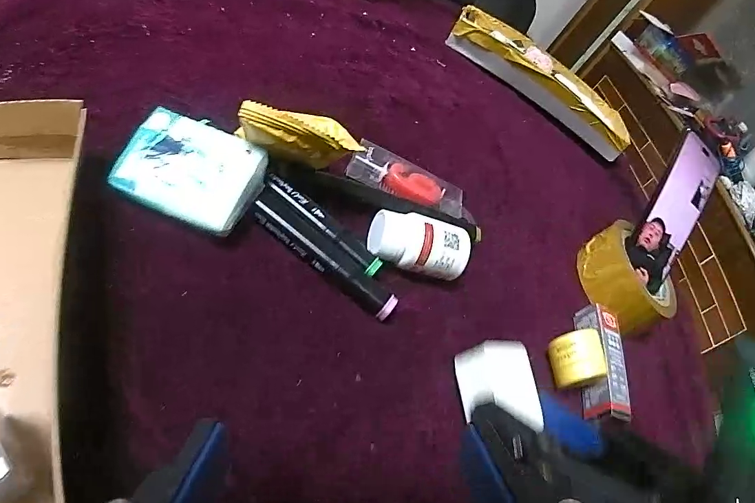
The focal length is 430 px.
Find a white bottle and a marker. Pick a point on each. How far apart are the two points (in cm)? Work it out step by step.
White bottle: pixel (427, 246), depth ≈ 23.6 cm
Marker: pixel (312, 246), depth ≈ 22.6 cm
Difference in the image plane ≈ 6.4 cm
Depth difference = 23.6 − 22.6 = 1.0 cm
Total distance = √(difference in the image plane² + depth difference²) = √(6.4² + 1.0²) = 6.5 cm
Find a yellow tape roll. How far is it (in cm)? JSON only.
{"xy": [610, 283], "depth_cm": 31.5}
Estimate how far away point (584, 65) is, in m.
1.197
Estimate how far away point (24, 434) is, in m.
0.134
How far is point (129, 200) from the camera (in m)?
0.208
